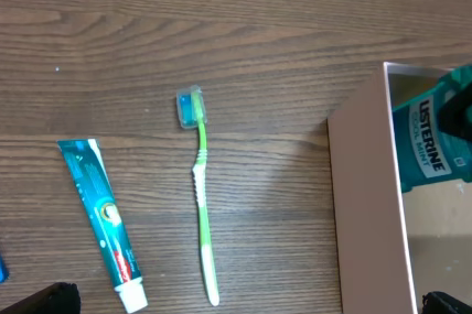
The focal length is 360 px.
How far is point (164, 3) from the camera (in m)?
0.352
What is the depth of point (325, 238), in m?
0.323
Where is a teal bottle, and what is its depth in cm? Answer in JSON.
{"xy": [439, 158], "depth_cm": 24.1}
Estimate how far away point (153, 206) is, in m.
0.300
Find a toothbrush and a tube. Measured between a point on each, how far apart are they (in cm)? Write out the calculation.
Toothbrush: at (189, 97), depth ≈ 31.5 cm
Tube: at (78, 149), depth ≈ 28.7 cm
Difference in the image plane ≈ 9.7 cm
Depth difference = 31.5 − 28.7 = 2.8 cm
Total distance = √(difference in the image plane² + depth difference²) = √(9.7² + 2.8²) = 10.1 cm
